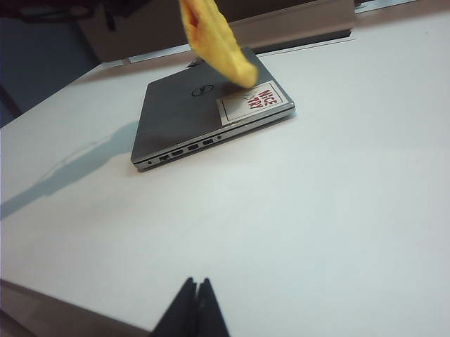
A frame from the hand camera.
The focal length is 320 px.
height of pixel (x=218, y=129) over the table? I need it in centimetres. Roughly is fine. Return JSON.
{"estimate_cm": 2}

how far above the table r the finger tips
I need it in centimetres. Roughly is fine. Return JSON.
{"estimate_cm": 13}

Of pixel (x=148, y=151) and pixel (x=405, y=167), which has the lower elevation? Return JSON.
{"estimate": "pixel (x=405, y=167)"}

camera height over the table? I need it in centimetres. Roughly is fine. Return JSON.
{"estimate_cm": 21}

